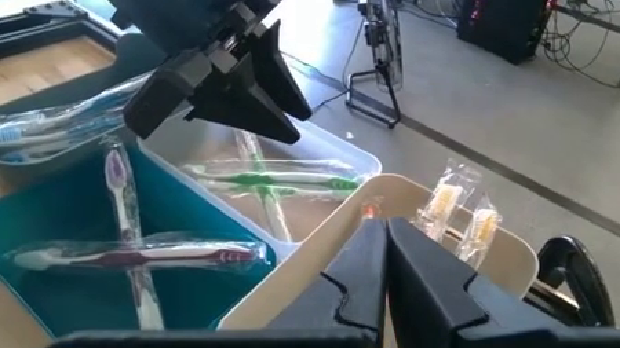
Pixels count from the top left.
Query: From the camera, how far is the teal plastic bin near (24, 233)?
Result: 0.344 metres.
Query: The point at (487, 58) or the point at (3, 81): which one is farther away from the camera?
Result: The point at (487, 58).
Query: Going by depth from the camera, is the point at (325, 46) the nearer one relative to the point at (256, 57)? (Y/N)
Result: N.
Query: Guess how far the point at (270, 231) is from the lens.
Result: 0.380 metres.
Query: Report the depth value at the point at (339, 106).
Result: 2.096 metres.
